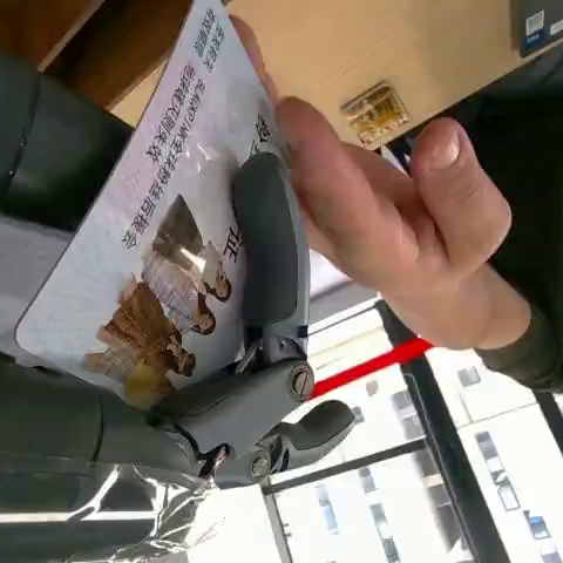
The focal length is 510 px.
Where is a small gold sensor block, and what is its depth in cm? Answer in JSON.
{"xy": [374, 112], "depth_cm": 53.1}
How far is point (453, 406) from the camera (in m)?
3.10
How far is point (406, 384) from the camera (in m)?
3.32
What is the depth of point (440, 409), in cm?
309.7
